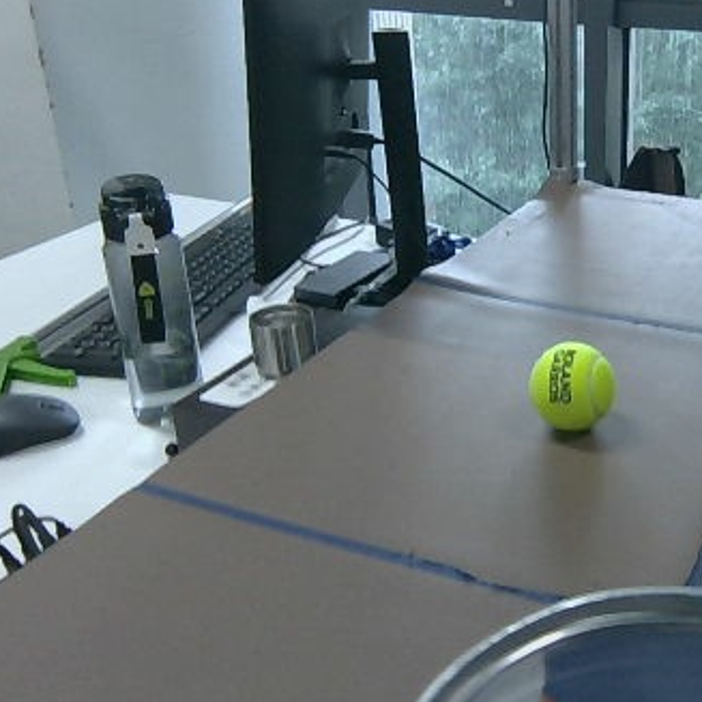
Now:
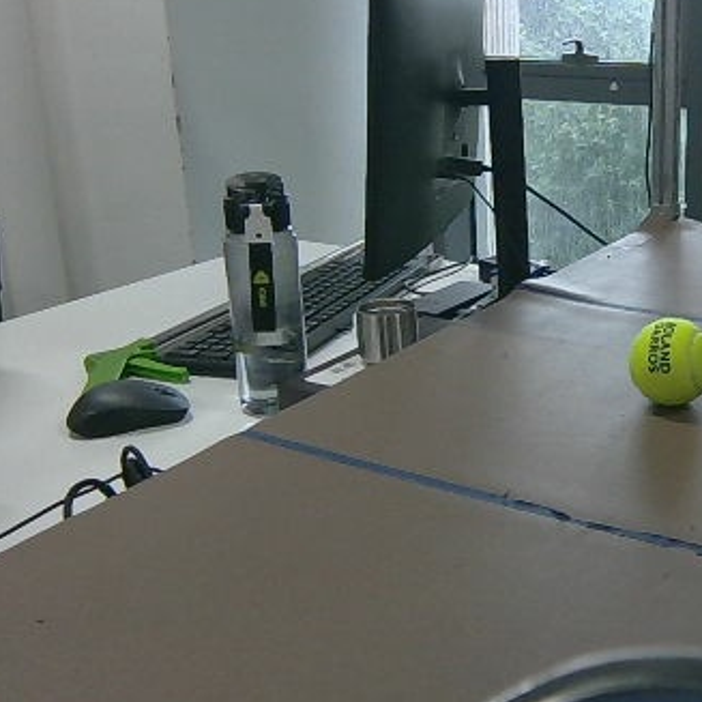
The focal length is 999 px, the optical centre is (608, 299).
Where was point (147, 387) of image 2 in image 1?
[32, 402]
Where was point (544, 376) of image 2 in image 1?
[445, 397]
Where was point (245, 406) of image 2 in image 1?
[139, 415]
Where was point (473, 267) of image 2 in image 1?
[370, 229]
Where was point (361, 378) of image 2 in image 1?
[258, 408]
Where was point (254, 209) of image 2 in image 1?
[134, 219]
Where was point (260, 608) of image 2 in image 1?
out of view
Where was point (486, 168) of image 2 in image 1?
[378, 141]
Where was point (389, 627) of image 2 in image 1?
out of view
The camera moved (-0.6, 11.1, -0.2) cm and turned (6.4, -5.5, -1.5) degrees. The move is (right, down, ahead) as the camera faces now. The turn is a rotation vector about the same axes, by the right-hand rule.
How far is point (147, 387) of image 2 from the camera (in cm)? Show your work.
Match in image 1: (32, 402)
Lens distortion: small
With the camera's turn undone = (32, 402) rotated by (-6.4, 5.5, 1.5) degrees = (141, 495)
Disparity in y = 495 - 387 = 108 px
Pixels from centre = 495 - 299 = 196 px
Depth = (focal length · move down - pixels from centre · move ahead) / disparity = (999 · 11.1 - 196 · (-0.2)) / 108 = (11088.9 - (-39.2)) / 108 = 11128.1 / 108 = 103.0 cm
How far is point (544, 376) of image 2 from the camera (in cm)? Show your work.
Match in image 1: (445, 397)
Lens distortion: small
With the camera's turn undone = (445, 397) rotated by (-6.4, 5.5, 1.5) degrees = (536, 507)
Disparity in y = 507 - 376 = 131 px
Pixels from centre = 507 - 299 = 208 px
Depth = (focal length · move down - pixels from centre · move ahead) / disparity = (999 · 11.1 - 208 · (-0.2)) / 131 = (11088.9 - (-41.6)) / 131 = 11130.5 / 131 = 85.0 cm
